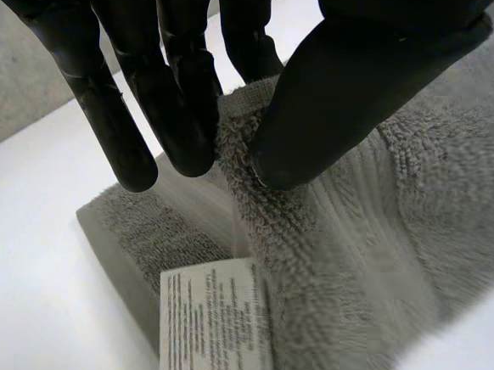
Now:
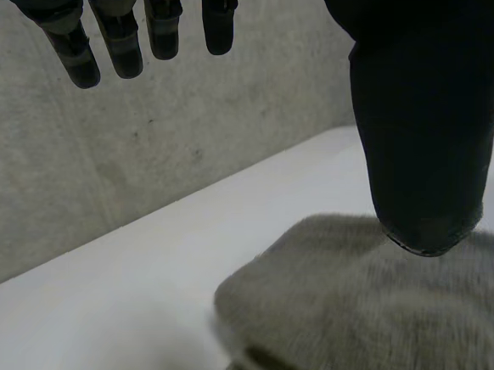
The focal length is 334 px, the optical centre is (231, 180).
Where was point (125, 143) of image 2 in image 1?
out of view
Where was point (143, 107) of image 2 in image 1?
out of view
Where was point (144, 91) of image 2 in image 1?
out of view
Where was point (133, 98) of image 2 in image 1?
out of view
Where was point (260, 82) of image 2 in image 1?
out of view
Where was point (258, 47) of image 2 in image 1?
out of view
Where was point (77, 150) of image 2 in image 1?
out of view
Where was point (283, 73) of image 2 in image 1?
out of view
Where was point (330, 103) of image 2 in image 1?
out of view
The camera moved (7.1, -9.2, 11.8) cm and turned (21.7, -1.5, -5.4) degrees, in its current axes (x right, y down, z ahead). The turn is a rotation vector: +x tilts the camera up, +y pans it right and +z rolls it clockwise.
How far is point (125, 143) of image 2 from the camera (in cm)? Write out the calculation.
Match in image 1: out of view, so can't triangulate
Estimated depth ≈ 61.7 cm
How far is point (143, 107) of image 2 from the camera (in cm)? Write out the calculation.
Match in image 1: out of view, so can't triangulate
Estimated depth ≈ 63.0 cm
